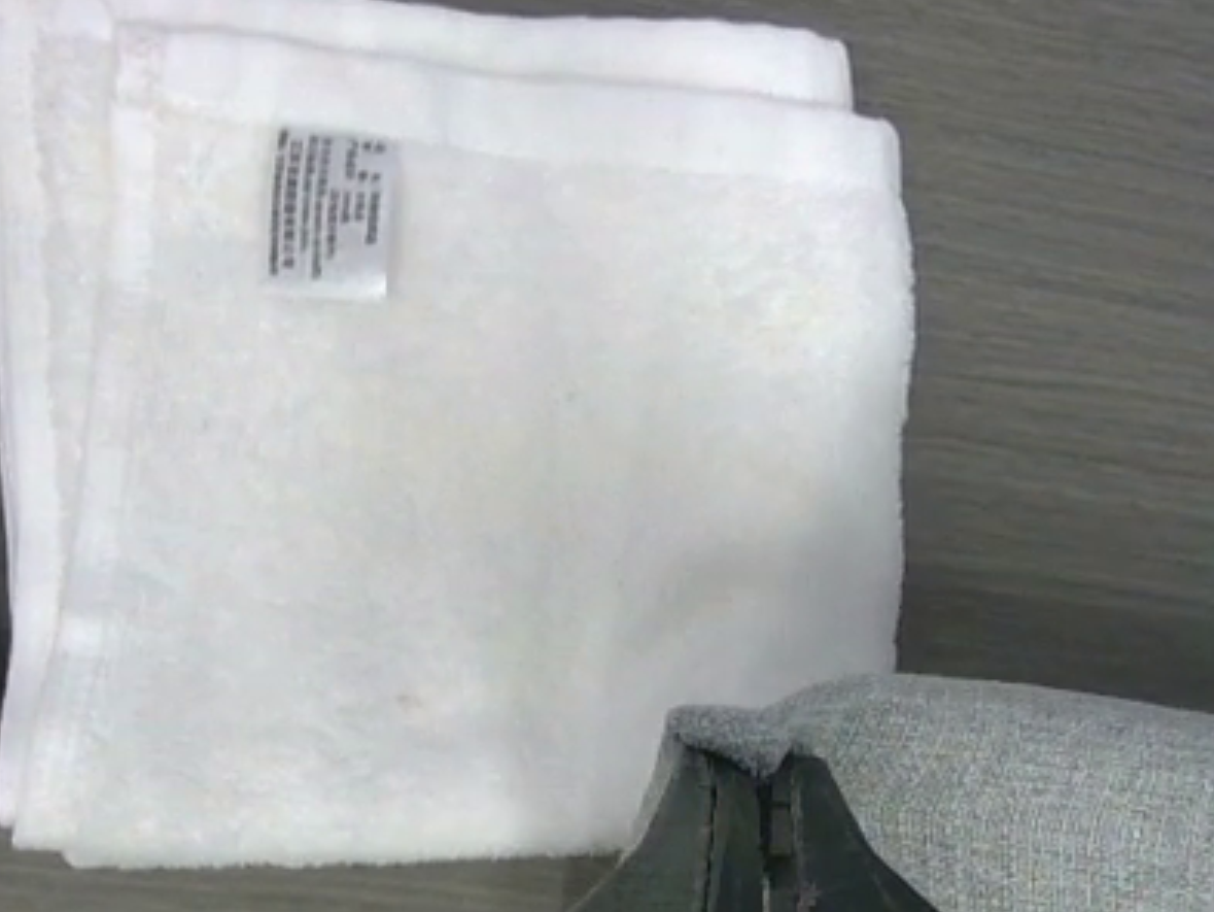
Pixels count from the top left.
### I'm about to grab the towel at 526,483. How wide is it, in centimeters? Answer in JSON.
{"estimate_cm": 16.8}

### Which one is more in the foreground, the cloth at 1076,823 or the towel at 526,483? Answer in JSON.
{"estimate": "cloth"}

